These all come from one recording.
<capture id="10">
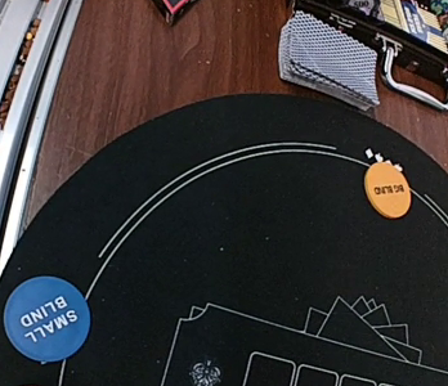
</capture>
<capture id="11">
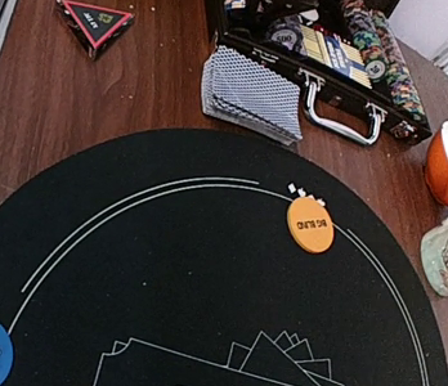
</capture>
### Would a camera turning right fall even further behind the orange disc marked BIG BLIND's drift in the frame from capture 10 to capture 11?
Yes

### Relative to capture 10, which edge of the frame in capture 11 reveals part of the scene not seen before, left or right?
Right

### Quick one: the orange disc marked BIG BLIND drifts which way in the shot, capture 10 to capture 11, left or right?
Left

